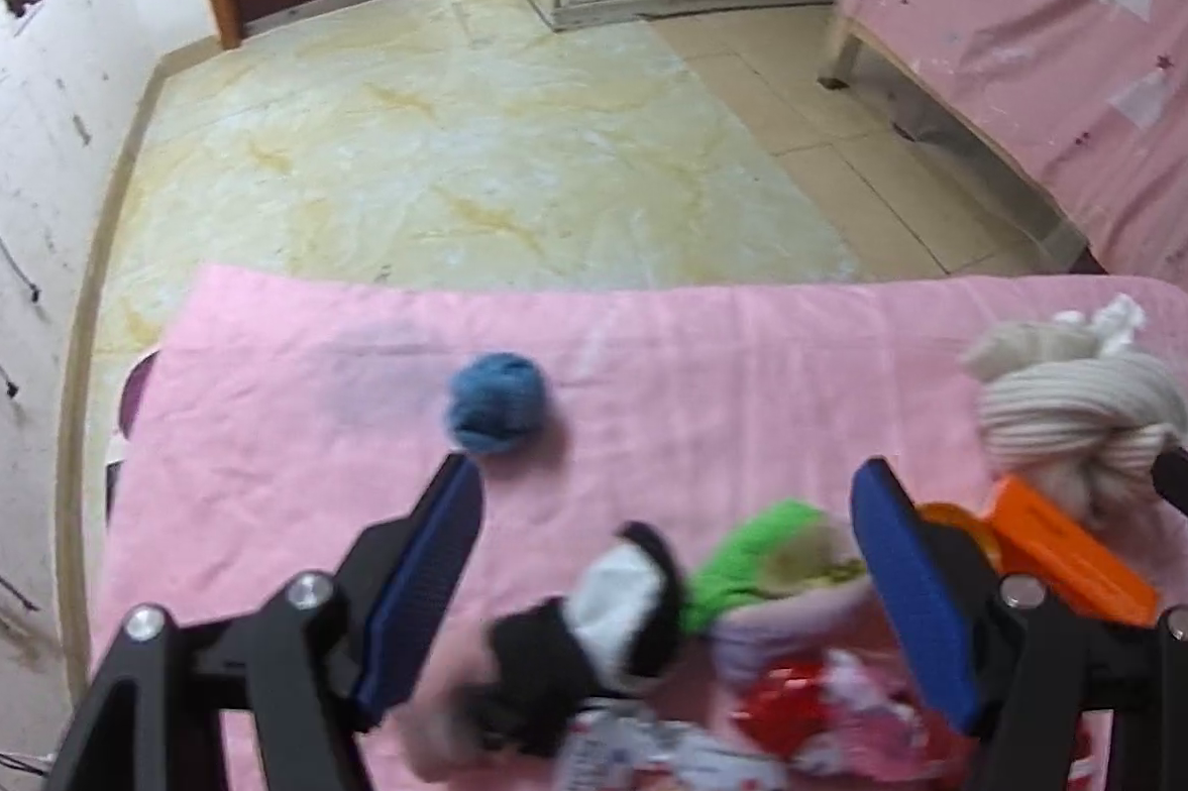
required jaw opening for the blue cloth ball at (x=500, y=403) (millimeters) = 36
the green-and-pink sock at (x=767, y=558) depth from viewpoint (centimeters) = 16.7
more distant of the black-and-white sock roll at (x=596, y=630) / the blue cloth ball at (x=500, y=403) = blue cloth ball
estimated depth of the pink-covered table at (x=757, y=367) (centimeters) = 24.0
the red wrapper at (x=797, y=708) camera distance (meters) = 0.135
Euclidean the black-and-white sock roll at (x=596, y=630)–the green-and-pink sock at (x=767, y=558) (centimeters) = 5.3
